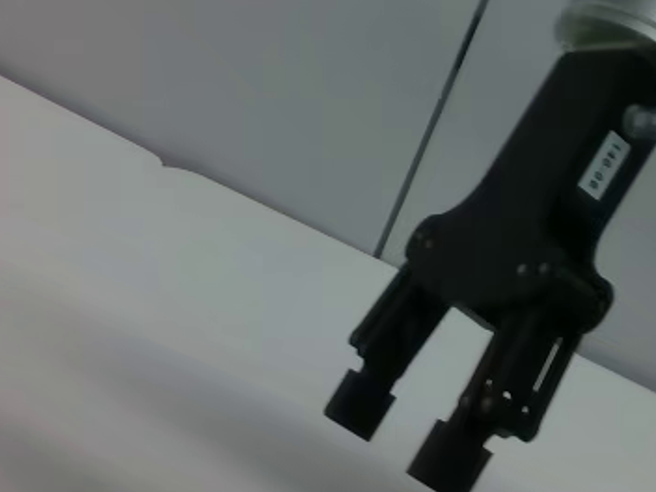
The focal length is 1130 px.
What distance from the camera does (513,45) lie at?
78.7 cm

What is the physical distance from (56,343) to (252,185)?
1.107 ft

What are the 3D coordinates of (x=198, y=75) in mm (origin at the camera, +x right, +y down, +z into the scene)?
(-100, -132, 877)

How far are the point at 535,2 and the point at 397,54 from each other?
10.6cm

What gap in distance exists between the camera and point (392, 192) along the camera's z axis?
0.842 m

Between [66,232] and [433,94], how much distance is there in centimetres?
28.2

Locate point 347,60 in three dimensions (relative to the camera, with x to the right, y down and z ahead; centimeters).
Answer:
(1.4, -13.7, 83.2)

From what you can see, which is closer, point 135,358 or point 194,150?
point 135,358

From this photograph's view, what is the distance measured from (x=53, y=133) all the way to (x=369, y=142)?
0.237 m

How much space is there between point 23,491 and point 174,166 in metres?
0.475

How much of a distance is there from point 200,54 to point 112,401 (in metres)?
0.404

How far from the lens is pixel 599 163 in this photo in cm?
38.5

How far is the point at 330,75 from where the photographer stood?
2.752 feet

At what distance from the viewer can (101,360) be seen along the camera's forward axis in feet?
1.855

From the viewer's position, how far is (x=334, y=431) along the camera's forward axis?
1.918 feet

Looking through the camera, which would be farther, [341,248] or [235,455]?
[341,248]

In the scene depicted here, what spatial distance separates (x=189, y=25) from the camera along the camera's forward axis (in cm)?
87.1

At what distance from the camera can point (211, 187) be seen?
869 millimetres

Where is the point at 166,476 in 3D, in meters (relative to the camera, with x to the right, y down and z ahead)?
(-0.068, 0.098, 0.494)

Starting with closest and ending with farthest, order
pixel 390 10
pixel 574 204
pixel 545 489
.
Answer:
pixel 574 204 < pixel 545 489 < pixel 390 10

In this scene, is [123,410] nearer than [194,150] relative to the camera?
Yes

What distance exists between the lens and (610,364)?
0.820m

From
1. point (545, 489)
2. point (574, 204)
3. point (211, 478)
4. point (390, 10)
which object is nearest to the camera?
point (574, 204)
